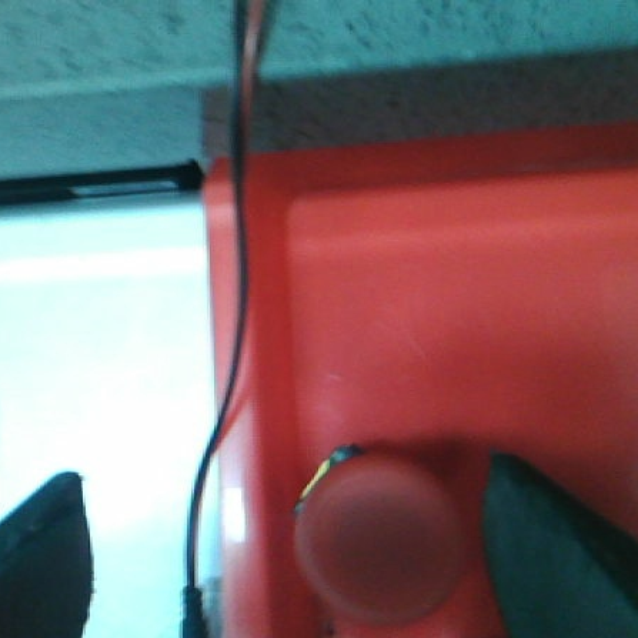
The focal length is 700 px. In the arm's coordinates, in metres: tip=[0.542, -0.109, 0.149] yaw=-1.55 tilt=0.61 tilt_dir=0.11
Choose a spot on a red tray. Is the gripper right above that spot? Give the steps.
Red tray: at (523, 293)
Where the gripper would land: (309, 513)
Gap right in the picture ≈ 0.071 m
Gap up in the picture ≈ 0.070 m
Picture right, in the arm's axes = (cos(yaw), sin(yaw)) = (cos(-1.55), sin(-1.55)) = (0.021, -1.000)
Picture up, in the arm's axes = (-sin(yaw), cos(yaw)) = (1.000, 0.021)
Move = gap right · picture right + gap up · picture up = 0.071 · (0.021, -1.000) + 0.070 · (1.000, 0.021) = (0.071, -0.070) m
New position = tip + move = (0.542, -0.109) + (0.071, -0.070) = (0.613, -0.179) m
Length of the move = √(0.071² + (-0.070)²) = 0.100 m
Lined up (within 0.02 m)? 0.100 ≥ 0.02, so no
